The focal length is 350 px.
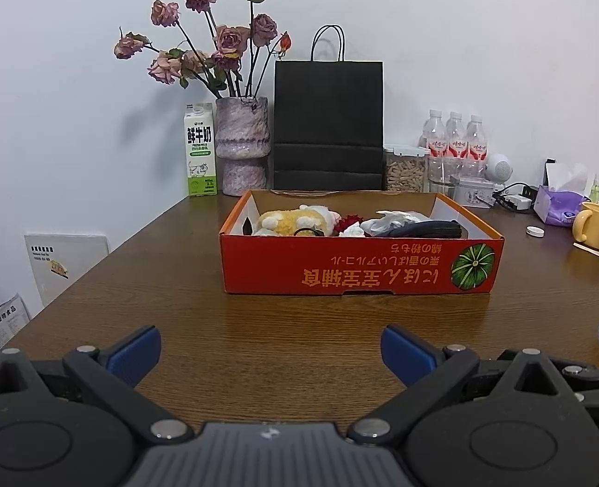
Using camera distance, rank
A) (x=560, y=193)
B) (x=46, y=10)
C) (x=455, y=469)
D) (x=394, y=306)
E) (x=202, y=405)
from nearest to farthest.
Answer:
(x=455, y=469), (x=202, y=405), (x=394, y=306), (x=560, y=193), (x=46, y=10)

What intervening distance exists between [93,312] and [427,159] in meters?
0.755

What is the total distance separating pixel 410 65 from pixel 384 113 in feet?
0.506

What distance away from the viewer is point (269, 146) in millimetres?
820

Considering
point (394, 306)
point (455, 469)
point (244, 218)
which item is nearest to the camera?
point (455, 469)

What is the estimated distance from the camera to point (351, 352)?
0.296 m

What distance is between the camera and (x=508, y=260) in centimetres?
47.7

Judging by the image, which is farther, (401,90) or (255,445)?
(401,90)

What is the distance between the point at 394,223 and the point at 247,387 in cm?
29.9

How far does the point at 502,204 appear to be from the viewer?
79.9cm

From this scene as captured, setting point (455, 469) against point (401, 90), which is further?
point (401, 90)

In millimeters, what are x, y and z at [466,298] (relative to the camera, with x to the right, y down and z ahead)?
(201, 65, 376)

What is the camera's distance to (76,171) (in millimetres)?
943

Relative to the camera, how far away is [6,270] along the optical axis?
110.9cm

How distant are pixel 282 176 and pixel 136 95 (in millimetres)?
508

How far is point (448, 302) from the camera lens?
370mm

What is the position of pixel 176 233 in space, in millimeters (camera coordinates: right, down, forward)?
(-217, -18, 585)

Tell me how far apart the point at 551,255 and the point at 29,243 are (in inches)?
62.31

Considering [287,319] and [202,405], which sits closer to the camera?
[202,405]

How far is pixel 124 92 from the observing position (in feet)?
2.802

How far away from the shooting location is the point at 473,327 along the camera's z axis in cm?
32.2

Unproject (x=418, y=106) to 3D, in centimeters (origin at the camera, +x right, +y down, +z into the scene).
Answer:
(32.0, -36.0, 83.1)

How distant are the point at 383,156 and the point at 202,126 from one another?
17.32 inches
